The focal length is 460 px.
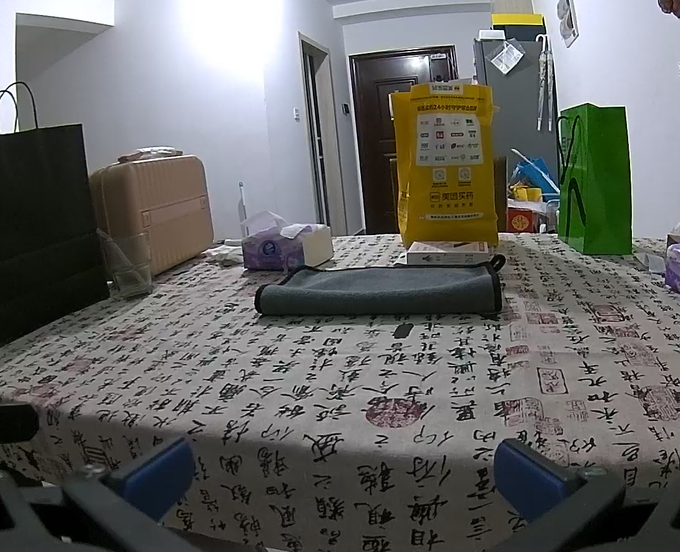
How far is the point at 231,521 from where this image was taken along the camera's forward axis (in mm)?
324

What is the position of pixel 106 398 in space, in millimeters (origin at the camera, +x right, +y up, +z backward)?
(-215, -107, -377)

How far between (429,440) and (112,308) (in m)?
0.592

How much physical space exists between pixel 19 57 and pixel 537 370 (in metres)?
4.789

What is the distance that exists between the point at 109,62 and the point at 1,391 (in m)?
3.795

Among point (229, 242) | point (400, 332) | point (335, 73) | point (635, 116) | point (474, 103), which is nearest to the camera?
point (400, 332)

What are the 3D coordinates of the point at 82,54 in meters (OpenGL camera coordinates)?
(-2.250, 2.031, -3.310)

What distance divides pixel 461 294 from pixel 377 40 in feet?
16.173

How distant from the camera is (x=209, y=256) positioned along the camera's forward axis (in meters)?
0.965

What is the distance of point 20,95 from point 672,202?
5008 mm

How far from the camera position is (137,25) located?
3.135m

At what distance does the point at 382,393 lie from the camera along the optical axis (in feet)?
1.140

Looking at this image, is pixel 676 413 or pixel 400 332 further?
pixel 400 332

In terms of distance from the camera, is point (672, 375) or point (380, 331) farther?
point (380, 331)

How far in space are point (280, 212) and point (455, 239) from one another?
8.557 feet

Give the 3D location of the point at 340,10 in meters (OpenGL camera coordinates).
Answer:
(-0.004, 2.879, -4.426)

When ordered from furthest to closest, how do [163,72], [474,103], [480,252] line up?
[163,72], [474,103], [480,252]

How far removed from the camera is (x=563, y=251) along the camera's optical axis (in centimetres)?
76.7

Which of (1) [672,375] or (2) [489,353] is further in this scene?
(2) [489,353]

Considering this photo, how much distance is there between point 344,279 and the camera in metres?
0.633

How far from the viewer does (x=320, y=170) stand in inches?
168.09

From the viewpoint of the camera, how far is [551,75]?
283.3 centimetres

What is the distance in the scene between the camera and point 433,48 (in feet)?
14.790
